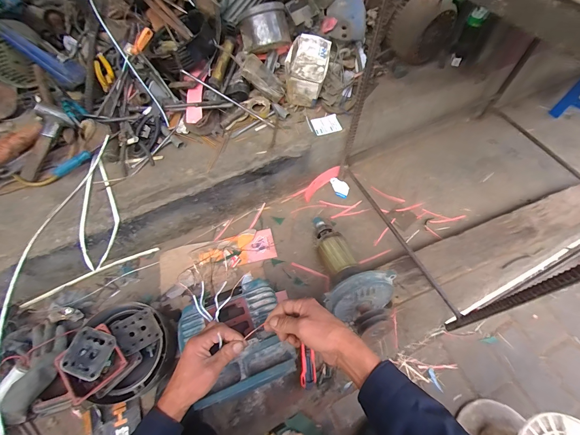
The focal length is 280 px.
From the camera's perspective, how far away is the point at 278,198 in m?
0.898

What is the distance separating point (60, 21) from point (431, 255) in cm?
155.1

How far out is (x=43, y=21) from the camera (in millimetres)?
1002

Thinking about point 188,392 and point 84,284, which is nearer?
point 188,392

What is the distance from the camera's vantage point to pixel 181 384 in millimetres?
417

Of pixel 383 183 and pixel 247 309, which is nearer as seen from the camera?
pixel 247 309

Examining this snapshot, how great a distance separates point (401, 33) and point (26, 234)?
1.135m

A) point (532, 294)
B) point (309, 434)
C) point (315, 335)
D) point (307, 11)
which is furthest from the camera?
point (307, 11)

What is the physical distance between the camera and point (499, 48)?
2.911 feet

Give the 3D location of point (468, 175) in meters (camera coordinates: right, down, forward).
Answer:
(0.600, -0.141, 0.956)

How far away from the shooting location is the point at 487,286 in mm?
758

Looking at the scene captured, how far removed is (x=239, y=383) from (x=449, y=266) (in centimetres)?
56.1

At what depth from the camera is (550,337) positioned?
85.2 centimetres

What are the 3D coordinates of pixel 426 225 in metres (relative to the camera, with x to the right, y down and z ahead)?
(0.403, 0.023, 0.838)

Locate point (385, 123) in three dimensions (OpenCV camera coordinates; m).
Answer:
(0.295, -0.289, 0.874)

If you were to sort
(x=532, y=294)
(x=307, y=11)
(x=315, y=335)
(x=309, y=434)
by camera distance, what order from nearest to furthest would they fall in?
(x=315, y=335) → (x=532, y=294) → (x=309, y=434) → (x=307, y=11)

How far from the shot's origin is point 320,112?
825mm

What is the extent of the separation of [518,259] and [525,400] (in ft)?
1.439

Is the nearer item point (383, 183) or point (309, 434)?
point (309, 434)

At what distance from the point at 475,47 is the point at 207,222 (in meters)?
0.978

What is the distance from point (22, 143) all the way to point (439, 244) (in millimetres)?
1152

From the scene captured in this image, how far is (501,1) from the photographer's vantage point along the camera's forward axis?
0.331 meters

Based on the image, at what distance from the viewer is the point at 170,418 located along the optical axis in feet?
1.332
